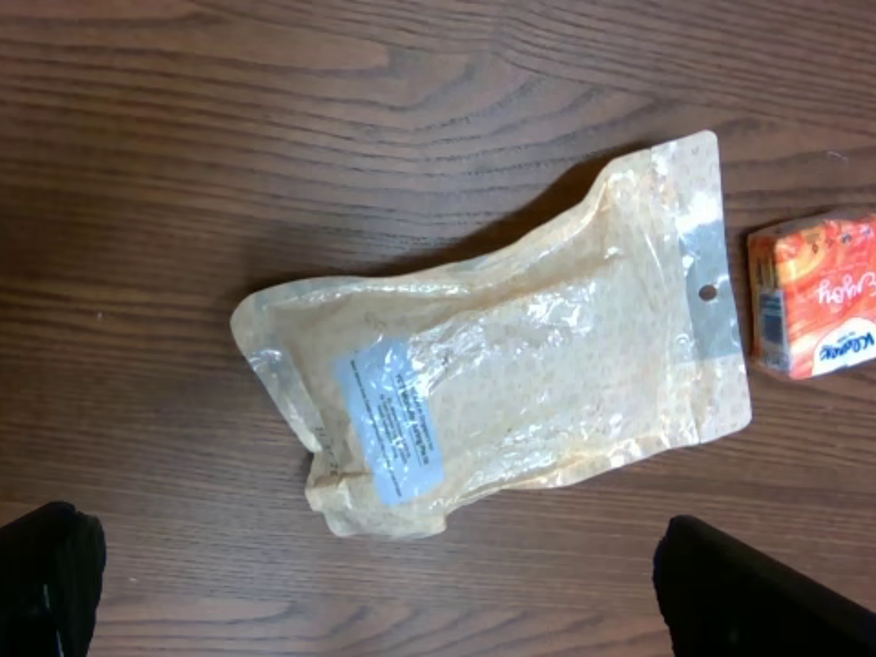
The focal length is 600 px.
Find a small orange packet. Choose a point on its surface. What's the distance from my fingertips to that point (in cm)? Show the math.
Where the fingertips would meet: at (366, 539), depth ~ 9.5 cm
Small orange packet: at (814, 256), depth ~ 28.0 cm
Ahead = object depth - fingertip depth = 28.0 - 9.5 = 18.5 cm
Right of the fingertips ~ 21.2 cm
Down from the fingertips ~ -6.9 cm
Distance = sqrt(ahead**2 + right**2 + down**2) = sqrt(18.5**2 + 21.2**2 + (-6.9)**2) = 29.0 cm
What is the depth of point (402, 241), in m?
0.281
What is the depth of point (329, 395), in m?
0.258
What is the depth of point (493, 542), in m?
0.326
